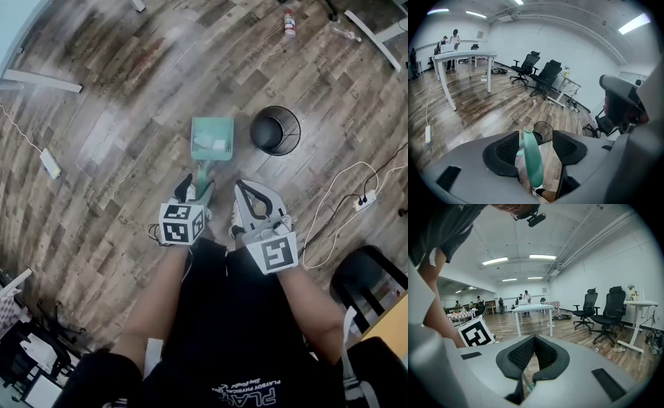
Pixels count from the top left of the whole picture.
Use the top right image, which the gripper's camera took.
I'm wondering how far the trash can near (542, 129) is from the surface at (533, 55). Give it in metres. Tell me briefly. ~2.20 m
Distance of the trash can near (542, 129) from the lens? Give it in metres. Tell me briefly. Around 0.82 m.
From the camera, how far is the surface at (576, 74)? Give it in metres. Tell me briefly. It's 2.12 m away.
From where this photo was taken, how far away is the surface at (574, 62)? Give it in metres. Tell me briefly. It's 1.94 m away.
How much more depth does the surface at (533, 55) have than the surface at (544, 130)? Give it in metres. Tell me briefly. Around 0.94 m deeper.
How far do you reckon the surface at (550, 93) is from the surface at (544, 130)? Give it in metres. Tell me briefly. Around 1.58 m.
